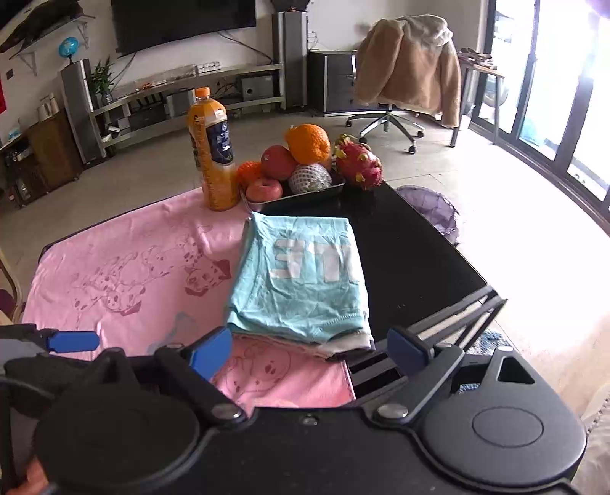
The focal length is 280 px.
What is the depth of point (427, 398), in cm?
6.1
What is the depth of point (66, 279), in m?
0.508
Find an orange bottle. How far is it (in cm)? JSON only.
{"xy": [208, 128], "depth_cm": 51.1}
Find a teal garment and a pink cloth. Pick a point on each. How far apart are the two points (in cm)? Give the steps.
Teal garment: pixel (299, 288), depth ≈ 43.2 cm
Pink cloth: pixel (145, 279), depth ≈ 51.3 cm
Offset across the image ≈ 32.4 cm
Depth offset = 51.3 - 43.2 = 8.1 cm
Distance = √(offset across the image² + depth offset²) = √(32.4² + 8.1²) = 33.4 cm
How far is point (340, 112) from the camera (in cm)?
224.3
